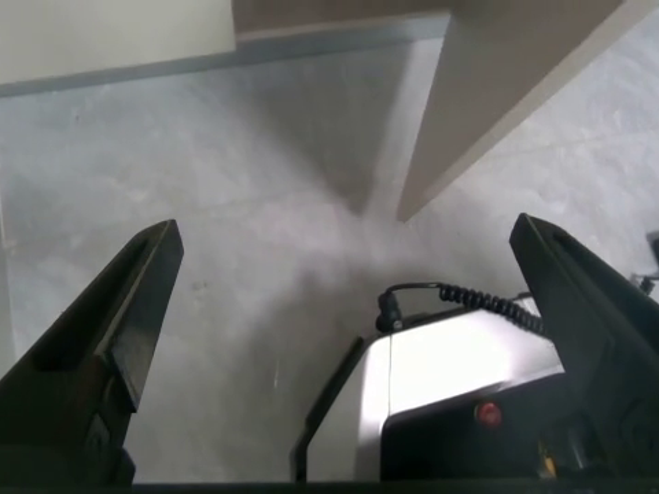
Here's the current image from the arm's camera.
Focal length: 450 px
depth from camera for the surface at (393, 110)
Answer in inches.
Answer:
It's 33 inches away.
depth from camera for the surface at (19, 347)
Answer in inches.
Answer:
It's 26 inches away.
depth from camera for the surface at (337, 283)
Answer in inches.
Answer:
It's 30 inches away.
